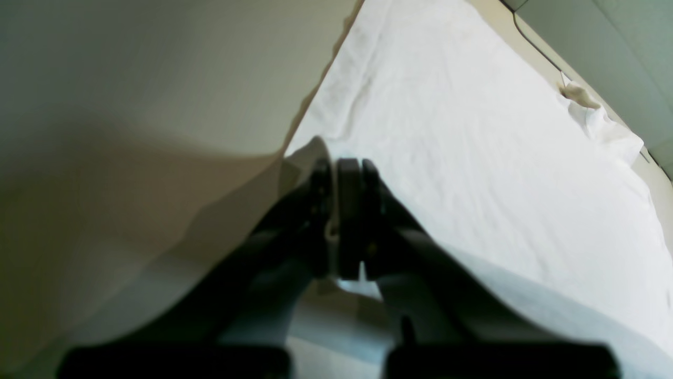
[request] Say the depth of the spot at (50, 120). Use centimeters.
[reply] 13.5
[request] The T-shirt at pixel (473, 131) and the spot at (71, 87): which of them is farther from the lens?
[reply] T-shirt at pixel (473, 131)
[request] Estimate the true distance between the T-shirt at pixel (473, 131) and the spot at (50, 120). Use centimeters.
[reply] 32.4
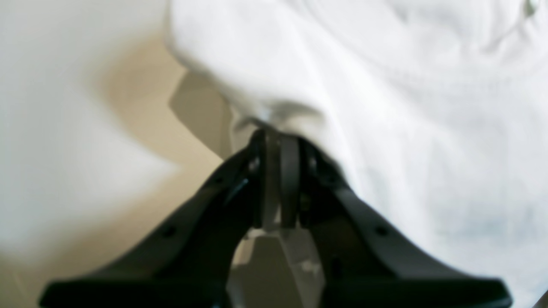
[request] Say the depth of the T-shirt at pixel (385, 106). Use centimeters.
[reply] 13.6
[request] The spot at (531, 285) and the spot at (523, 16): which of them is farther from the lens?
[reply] spot at (523, 16)
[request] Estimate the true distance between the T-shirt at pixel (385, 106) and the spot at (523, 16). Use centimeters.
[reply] 13.7
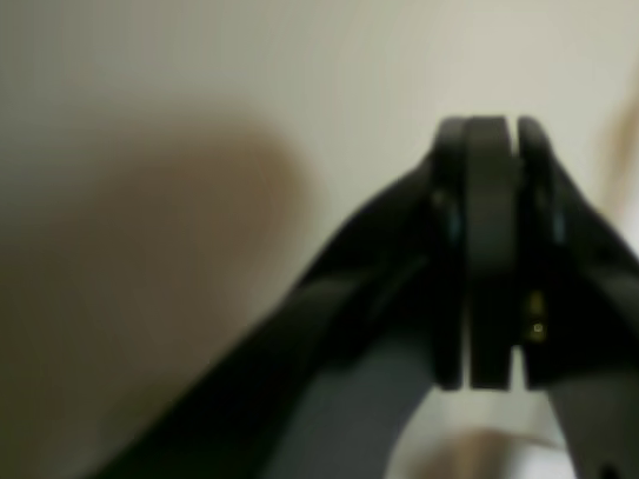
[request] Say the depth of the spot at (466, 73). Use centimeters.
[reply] 17.6
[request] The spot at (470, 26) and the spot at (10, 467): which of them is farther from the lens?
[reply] spot at (10, 467)
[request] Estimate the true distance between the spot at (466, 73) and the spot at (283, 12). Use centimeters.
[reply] 6.1
